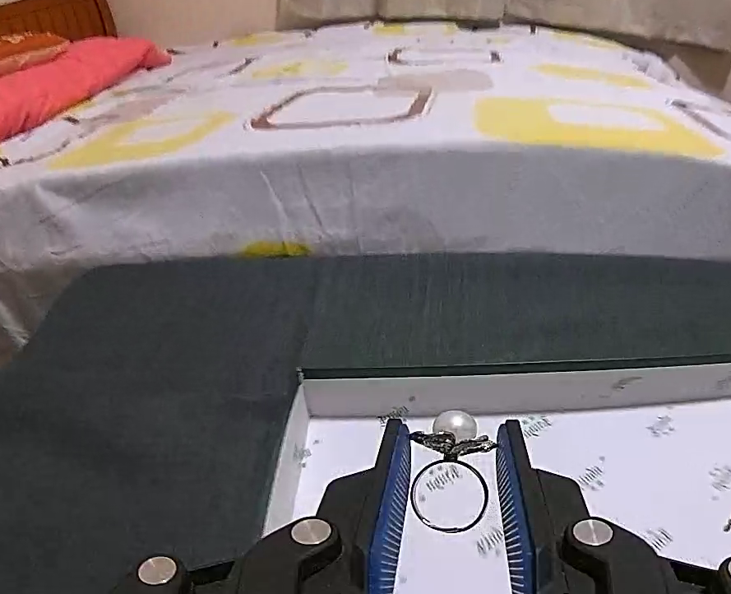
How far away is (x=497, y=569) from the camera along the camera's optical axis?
0.19 m

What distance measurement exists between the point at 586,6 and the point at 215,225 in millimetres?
1530

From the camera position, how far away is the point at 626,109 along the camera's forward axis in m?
0.54

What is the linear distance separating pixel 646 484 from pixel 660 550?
38 mm

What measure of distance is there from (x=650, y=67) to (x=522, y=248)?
0.97 m

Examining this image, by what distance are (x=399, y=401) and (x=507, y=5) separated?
1.66m

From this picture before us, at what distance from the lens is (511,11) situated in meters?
1.48

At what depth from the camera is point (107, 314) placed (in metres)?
0.41

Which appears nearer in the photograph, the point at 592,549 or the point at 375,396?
the point at 592,549

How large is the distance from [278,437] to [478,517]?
0.10m

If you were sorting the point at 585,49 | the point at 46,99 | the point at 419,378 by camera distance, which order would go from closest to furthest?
the point at 419,378 < the point at 46,99 < the point at 585,49

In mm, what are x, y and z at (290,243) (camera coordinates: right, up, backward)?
(-71, 50, -475)

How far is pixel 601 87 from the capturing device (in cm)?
65.8

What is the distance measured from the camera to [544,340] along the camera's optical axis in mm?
333

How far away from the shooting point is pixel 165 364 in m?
0.34

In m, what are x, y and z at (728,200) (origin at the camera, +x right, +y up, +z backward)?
(0.339, 0.096, -0.384)

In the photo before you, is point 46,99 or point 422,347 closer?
point 422,347

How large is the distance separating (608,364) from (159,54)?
1.56 metres

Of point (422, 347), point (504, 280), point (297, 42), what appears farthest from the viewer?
point (297, 42)

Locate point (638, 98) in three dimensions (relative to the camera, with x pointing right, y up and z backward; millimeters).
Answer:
(377, 290, -607)

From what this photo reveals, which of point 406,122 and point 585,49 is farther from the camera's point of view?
point 585,49

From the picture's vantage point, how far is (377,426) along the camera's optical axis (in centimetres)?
26.4

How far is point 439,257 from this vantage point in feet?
1.43
